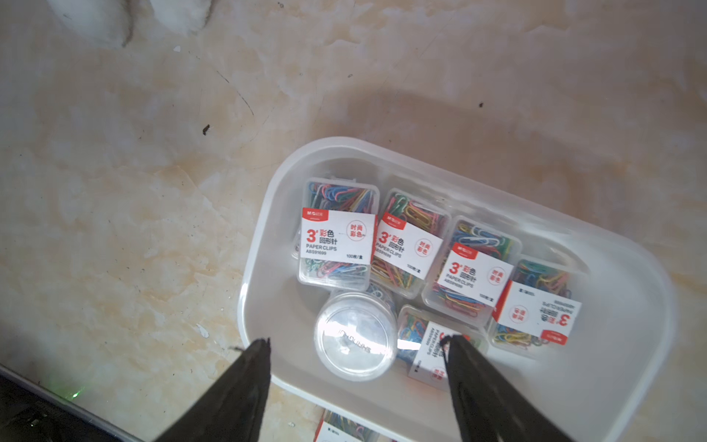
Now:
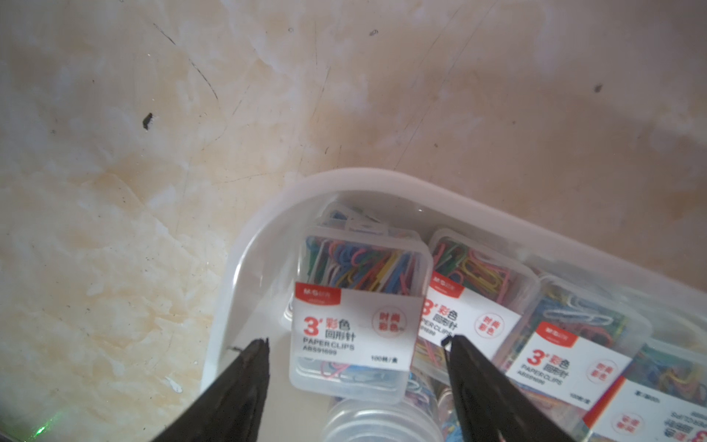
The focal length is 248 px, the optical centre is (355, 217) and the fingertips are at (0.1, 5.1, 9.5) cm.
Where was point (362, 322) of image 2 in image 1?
[341, 231]
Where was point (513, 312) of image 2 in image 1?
[437, 237]
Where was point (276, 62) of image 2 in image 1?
[291, 92]
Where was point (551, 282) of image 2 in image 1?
[461, 220]
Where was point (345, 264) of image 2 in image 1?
[331, 200]
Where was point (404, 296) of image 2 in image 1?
[364, 213]
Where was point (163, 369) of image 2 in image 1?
[195, 317]
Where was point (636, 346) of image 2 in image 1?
[517, 259]
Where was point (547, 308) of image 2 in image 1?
[460, 237]
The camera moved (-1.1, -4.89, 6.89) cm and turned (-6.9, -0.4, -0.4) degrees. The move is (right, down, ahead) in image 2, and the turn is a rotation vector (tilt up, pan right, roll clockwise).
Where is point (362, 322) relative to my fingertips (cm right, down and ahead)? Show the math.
Match in image 1: (341, 231)
Lens distortion: small
Without the rotation = (341, 231) rotated by (6.9, 0.4, 0.4) degrees = (343, 201)
Shift in y = 201 - 322 = -121 px
Pixels from centre = 201 - 217 = -16 px
Depth = (focal length * move down - pixels from centre * move ahead) / shift = (248 * (-4.89) - (-16) * 6.89) / (-121) = (-1212.72 - (-110.24)) / (-121) = -1102.48 / (-121) = 9.1 cm
Right of the camera ~ 0.3 cm
Down from the camera ~ 3.6 cm
From the fingertips = (right, down, depth) - fingertips = (0.3, 3.6, 9.1) - (0.1, 5.1, 9.5) = (0.2, -1.5, -0.4) cm
If I closed now, would that point be between the fingertips? maybe
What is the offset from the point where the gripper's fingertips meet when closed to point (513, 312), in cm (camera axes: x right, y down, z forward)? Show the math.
Match in image 1: (437, 237)
Lens distortion: small
Without the rotation = (437, 237) rotated by (6.9, 0.4, 0.4) degrees = (439, 208)
Shift in y = 208 - 312 = -104 px
Pixels from centre = 208 - 217 = -9 px
Depth = (focal length * move down - pixels from centre * move ahead) / shift = (248 * (-4.89) - (-9) * 6.89) / (-104) = (-1212.72 - (-62.01)) / (-104) = -1150.71 / (-104) = 11.1 cm
Right of the camera ~ 7.1 cm
Down from the camera ~ 4.0 cm
From the fingertips = (right, down, depth) - fingertips = (7.1, 4.0, 11.1) - (0.1, 5.1, 9.5) = (7.0, -1.1, 1.6) cm
If I closed now, would that point be between the fingertips? no
